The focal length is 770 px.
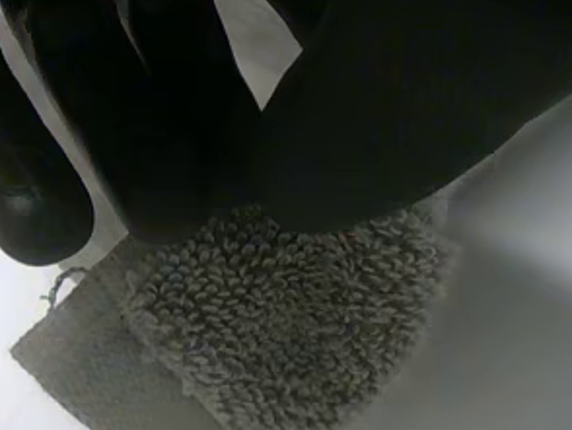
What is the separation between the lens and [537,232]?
209mm

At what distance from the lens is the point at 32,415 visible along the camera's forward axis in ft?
0.919

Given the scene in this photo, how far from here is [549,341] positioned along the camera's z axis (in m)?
0.197

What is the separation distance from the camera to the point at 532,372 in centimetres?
19.6

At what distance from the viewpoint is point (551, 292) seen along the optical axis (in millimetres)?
201

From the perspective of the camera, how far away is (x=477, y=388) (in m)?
0.201

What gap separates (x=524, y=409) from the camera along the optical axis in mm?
193
